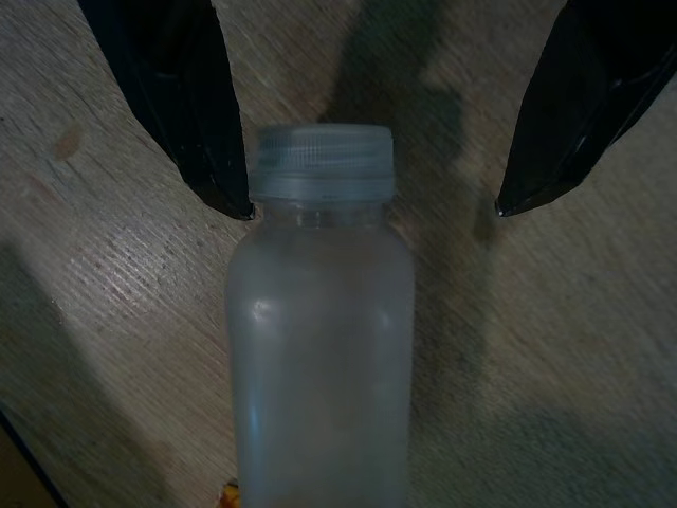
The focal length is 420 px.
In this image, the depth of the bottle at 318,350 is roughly 102 mm.
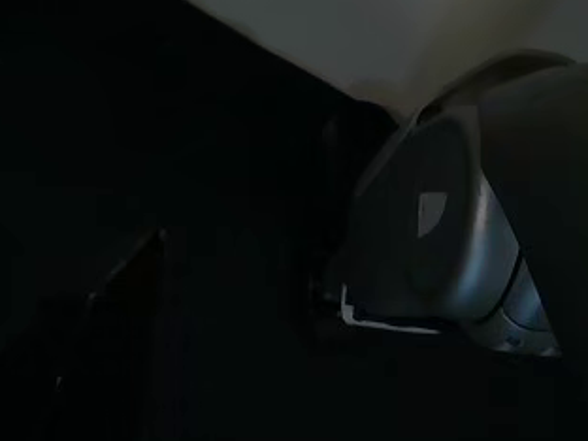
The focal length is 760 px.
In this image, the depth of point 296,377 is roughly 572 mm.
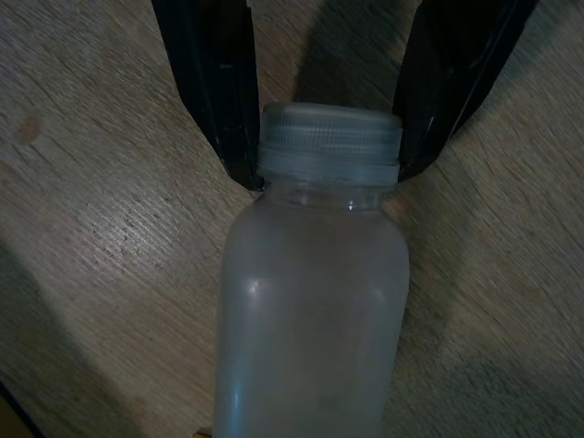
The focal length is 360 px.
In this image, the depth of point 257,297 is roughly 90 mm.
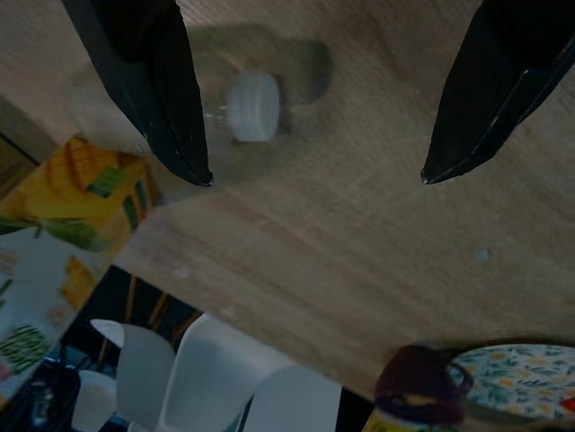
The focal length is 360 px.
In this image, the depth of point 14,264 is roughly 230 mm.
